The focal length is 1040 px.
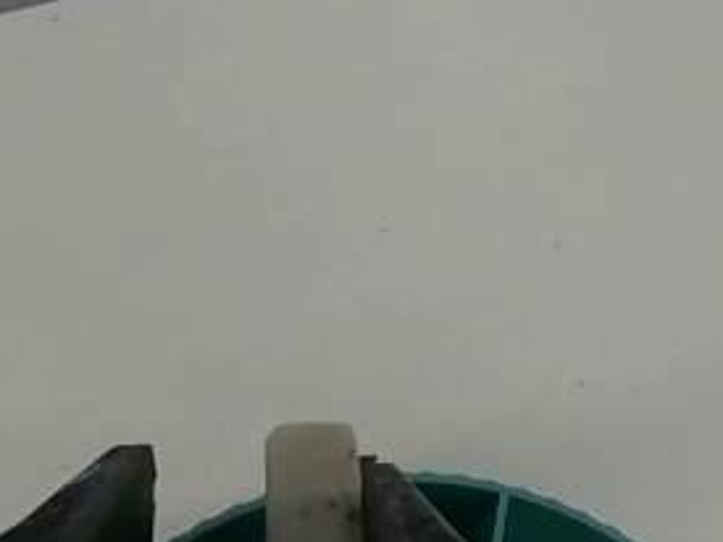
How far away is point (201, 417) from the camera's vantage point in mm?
277

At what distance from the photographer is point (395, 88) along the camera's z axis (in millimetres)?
338

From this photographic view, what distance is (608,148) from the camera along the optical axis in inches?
13.50

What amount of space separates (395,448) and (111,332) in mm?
85

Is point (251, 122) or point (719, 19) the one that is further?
point (719, 19)

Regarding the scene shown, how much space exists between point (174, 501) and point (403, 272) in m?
0.096

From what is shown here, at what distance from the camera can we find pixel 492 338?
304 millimetres

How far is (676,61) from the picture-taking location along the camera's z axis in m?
0.365

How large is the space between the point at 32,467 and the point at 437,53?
0.185 metres

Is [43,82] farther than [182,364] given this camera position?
Yes

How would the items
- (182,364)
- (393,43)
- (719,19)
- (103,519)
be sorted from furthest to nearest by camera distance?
1. (719,19)
2. (393,43)
3. (182,364)
4. (103,519)

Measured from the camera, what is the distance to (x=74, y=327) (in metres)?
0.282

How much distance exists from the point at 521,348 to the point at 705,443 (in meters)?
0.059

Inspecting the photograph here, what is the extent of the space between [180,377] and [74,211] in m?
0.060

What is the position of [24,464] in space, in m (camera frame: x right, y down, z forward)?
(-0.088, 0.051, 0.262)

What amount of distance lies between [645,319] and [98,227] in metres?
0.164

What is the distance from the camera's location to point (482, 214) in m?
0.323

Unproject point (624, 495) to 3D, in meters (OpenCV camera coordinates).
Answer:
(0.073, 0.063, 0.289)

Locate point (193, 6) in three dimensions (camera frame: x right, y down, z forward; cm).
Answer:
(-5.5, -8.4, 33.8)

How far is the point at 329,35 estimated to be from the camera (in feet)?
1.125

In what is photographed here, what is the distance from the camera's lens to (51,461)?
26.4 centimetres

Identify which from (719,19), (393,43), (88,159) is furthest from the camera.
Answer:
(719,19)

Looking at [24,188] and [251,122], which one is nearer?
[24,188]
